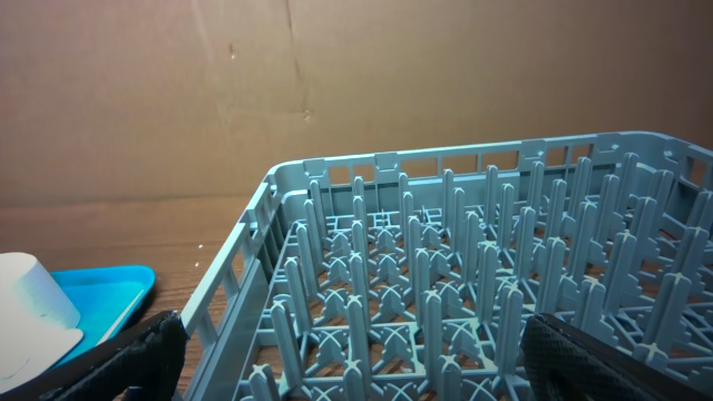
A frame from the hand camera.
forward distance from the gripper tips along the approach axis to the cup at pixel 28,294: 18.9 cm
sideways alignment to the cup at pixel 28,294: Left by 30.0 cm
